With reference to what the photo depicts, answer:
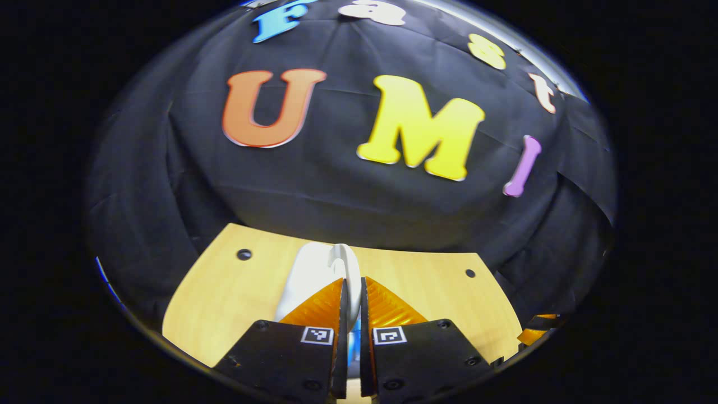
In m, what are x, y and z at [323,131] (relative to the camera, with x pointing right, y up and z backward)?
(-0.091, 0.219, -0.432)

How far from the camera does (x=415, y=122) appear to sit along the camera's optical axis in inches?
16.55

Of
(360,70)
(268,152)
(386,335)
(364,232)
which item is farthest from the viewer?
(364,232)

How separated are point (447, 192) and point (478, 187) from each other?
0.131 m

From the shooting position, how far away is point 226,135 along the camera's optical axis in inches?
15.73

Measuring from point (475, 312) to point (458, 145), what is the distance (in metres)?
0.624

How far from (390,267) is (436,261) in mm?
204

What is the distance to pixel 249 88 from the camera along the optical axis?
0.339 meters

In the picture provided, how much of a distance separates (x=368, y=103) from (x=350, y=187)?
27.6 cm

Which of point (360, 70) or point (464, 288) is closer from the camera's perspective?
point (360, 70)

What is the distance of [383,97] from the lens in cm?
38.6

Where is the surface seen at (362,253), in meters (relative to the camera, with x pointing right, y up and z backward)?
(0.013, -0.200, -0.605)

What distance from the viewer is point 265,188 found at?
1.641 ft

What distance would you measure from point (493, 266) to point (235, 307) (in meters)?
1.187

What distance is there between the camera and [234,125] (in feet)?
1.275

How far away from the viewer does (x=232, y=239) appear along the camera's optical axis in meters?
0.492

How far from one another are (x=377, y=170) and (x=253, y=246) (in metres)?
0.481

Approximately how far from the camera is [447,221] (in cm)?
58.3

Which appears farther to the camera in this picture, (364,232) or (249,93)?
(364,232)

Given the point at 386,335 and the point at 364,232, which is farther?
the point at 364,232

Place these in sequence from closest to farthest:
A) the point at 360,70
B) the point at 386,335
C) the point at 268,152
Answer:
the point at 386,335, the point at 360,70, the point at 268,152

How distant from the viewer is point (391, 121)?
1.385 feet

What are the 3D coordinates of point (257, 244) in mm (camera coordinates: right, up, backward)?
(-338, -155, -512)
